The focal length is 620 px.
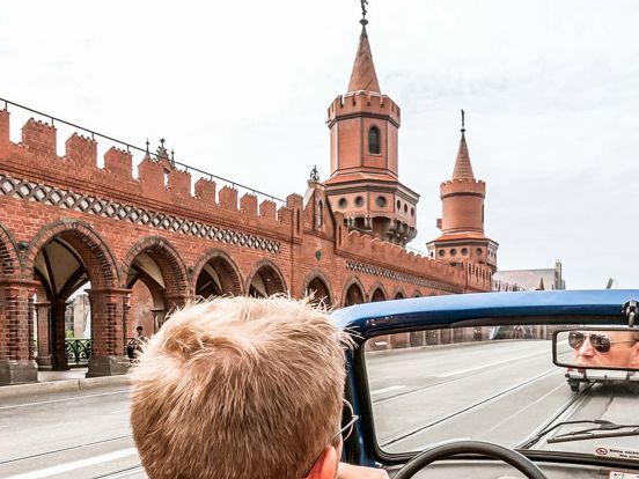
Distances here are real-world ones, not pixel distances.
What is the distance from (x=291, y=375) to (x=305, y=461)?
6.1 inches

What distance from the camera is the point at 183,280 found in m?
21.4

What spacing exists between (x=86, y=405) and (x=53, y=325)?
11.9 meters

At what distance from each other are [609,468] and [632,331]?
0.56 metres

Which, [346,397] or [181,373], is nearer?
[181,373]

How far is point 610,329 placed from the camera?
1821mm

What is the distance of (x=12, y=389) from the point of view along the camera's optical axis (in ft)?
47.6

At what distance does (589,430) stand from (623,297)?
586 millimetres

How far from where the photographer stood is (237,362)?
1.03m

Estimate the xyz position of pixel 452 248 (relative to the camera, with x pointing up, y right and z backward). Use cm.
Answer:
(-90, 1334, -6084)

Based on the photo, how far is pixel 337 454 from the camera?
1142 mm

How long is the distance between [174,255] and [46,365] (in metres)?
7.06

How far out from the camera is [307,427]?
3.47 feet

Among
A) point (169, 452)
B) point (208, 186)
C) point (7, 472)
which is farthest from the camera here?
point (208, 186)

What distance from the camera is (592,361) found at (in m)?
1.92

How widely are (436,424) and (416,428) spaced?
0.30ft

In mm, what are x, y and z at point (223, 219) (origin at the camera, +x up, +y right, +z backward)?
(724, -3479, -23447)

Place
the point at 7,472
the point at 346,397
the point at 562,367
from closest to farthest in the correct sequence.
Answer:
the point at 562,367
the point at 346,397
the point at 7,472

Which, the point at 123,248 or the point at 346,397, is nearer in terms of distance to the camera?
the point at 346,397

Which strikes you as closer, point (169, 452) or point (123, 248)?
point (169, 452)

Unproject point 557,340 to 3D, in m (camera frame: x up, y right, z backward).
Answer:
(-0.34, 0.79, -1.98)

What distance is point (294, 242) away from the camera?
90.1ft

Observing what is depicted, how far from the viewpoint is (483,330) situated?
7.35 ft
